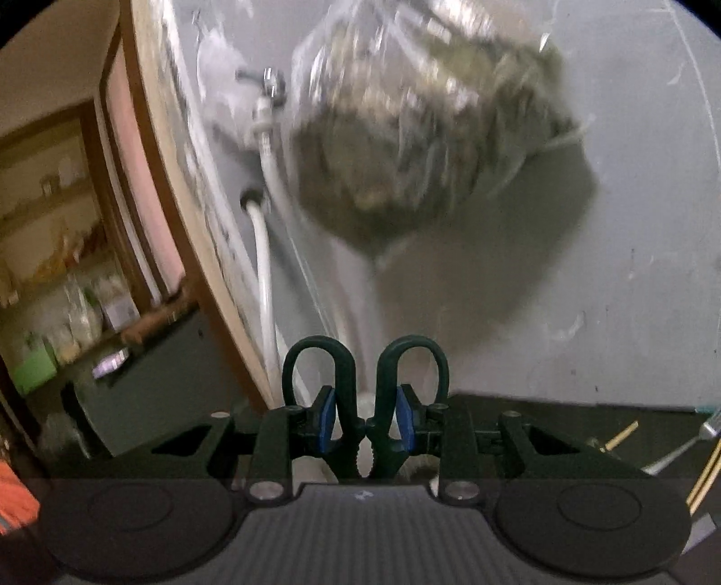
Prompt: Need depth of pixel (602, 119) from the camera. Report lengths in m.
Response: 0.205

Prompt: Depth ordering question: pixel (107, 321) in front of pixel (221, 111) relative to the camera? Return a boolean.
Response: False

Prompt: what depth is pixel (627, 166) at
Report lengths in m.
Response: 0.210

Prompt: What is the depth separation between pixel (602, 258) and pixel (191, 161), the farther of the two (m)?
Response: 0.165

Prompt: How far does the camera sit from pixel (430, 235) (m)?
Response: 0.385

Prompt: Roughly how far is pixel (107, 321) from pixel (602, 119) in the actual scene (m)?
Response: 1.792

